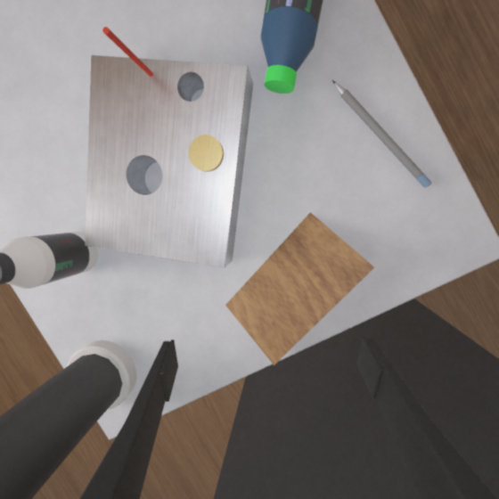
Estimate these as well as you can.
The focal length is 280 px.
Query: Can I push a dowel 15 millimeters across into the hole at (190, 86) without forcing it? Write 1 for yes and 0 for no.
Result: 1
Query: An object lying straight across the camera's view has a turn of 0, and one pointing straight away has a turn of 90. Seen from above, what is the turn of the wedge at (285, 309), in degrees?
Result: 49°
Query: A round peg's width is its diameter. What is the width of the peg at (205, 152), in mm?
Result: 34 millimeters
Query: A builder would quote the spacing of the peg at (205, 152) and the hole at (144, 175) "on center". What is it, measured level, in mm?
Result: 72 millimeters
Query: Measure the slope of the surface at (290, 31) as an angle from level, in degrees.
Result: 28°
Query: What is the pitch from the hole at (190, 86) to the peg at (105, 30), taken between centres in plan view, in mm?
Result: 43 millimeters
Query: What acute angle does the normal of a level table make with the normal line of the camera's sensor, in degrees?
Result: 12°
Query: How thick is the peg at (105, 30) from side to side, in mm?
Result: 5 millimeters
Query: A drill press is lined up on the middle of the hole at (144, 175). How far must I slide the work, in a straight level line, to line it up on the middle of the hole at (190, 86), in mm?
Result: 99 millimeters
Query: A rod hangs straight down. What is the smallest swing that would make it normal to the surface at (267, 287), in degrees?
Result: 23°
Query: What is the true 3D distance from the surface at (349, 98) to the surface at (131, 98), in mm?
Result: 222 millimeters
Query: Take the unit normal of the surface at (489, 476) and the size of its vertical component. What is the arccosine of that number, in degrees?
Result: 90°
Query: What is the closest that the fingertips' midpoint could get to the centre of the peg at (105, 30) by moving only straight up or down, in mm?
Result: 241 millimeters
